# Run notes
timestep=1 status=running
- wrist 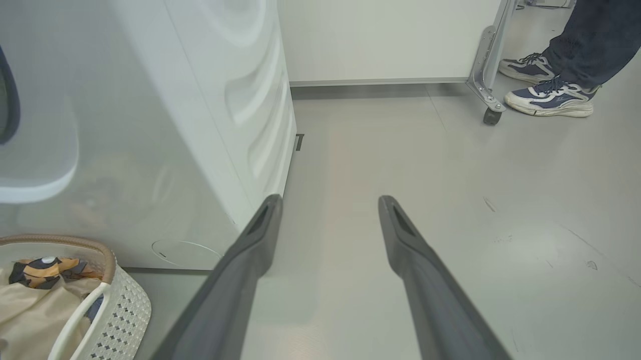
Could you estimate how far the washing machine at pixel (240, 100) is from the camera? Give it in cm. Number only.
32.8
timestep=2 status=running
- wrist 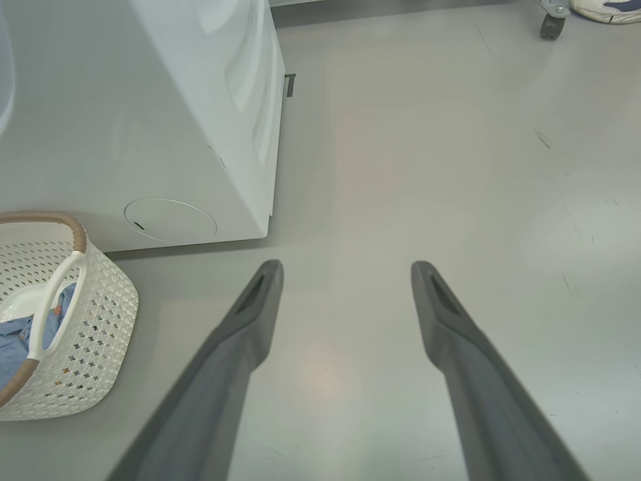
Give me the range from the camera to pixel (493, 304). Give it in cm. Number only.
40.5
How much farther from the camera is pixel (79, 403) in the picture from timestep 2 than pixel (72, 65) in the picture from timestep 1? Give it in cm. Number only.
19.8
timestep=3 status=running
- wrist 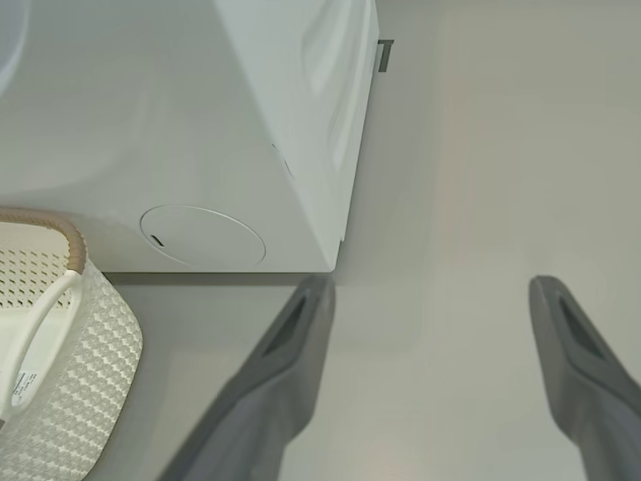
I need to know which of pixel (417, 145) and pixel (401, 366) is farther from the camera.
pixel (417, 145)
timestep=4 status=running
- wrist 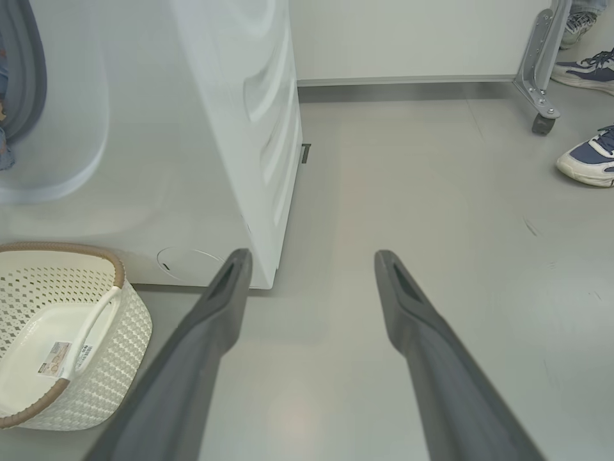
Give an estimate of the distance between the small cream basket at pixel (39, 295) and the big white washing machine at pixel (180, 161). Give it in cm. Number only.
42.9
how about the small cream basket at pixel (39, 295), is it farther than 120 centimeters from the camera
No.
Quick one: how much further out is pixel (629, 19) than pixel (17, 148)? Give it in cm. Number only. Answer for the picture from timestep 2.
38.0
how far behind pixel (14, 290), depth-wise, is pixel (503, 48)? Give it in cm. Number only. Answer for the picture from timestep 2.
19.1
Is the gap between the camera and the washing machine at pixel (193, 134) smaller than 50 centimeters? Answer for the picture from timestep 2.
Yes.
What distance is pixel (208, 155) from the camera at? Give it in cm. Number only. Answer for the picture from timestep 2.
33.0
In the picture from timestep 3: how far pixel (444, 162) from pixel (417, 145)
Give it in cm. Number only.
4.6
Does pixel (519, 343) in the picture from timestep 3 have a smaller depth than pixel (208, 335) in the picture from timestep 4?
No.
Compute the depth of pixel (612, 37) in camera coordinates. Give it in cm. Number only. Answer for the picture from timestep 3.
67.4
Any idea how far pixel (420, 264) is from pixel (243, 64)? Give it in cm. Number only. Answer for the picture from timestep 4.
41.7
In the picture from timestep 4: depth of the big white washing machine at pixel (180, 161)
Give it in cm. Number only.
30.9
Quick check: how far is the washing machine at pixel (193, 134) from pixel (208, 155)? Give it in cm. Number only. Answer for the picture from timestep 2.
2.7
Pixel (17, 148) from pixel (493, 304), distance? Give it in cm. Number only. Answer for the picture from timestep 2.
54.3
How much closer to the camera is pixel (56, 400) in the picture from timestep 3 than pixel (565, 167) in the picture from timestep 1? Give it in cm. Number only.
20.6
